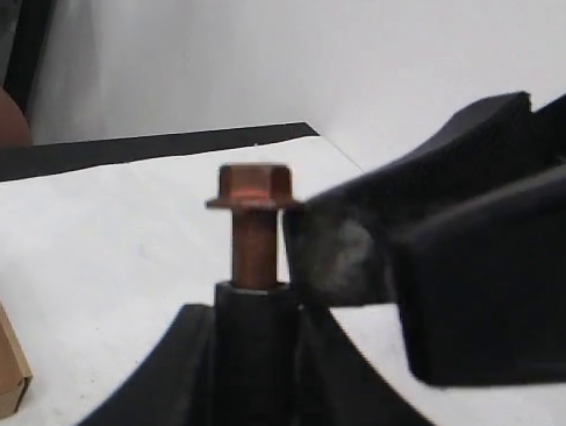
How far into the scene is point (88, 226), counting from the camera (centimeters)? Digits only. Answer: 54.7
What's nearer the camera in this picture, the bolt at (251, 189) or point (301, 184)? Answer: bolt at (251, 189)
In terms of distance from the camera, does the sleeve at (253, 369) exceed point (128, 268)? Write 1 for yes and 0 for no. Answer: 0
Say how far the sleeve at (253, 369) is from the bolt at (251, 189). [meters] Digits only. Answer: 0.034
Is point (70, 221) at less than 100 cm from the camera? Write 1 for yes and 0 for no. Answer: 1
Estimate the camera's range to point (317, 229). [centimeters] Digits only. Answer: 12.2
